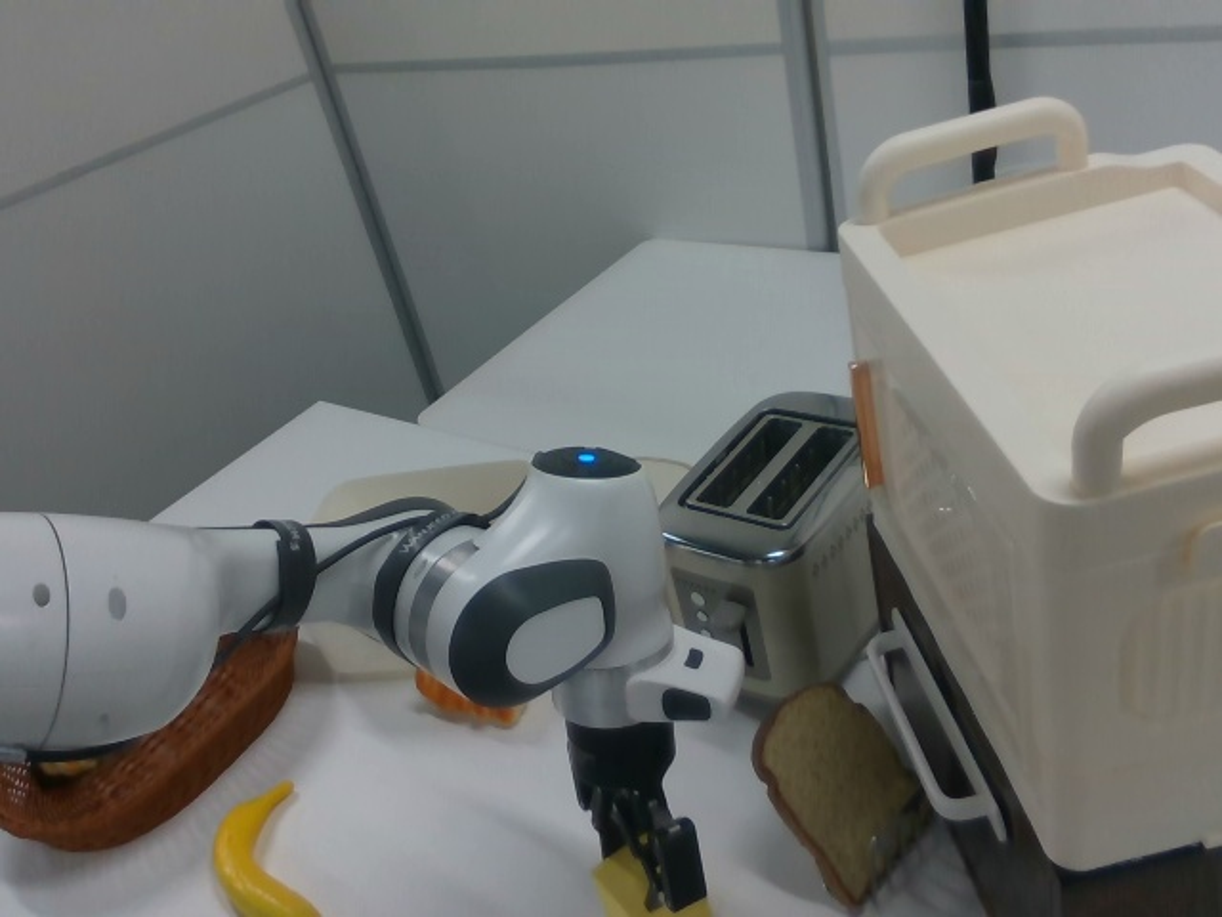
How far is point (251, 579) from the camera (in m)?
0.674
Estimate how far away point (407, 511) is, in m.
0.760
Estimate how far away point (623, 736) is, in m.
0.772
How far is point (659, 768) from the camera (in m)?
0.793
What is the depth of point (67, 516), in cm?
54.0
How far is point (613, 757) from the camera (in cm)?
77.7
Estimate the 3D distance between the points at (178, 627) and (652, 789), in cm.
37.5
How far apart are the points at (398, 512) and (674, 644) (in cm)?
20.4
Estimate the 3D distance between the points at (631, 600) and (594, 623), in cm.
4.1
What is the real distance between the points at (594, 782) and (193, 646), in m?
0.337
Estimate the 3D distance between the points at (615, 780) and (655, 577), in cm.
15.0
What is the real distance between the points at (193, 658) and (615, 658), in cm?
28.3
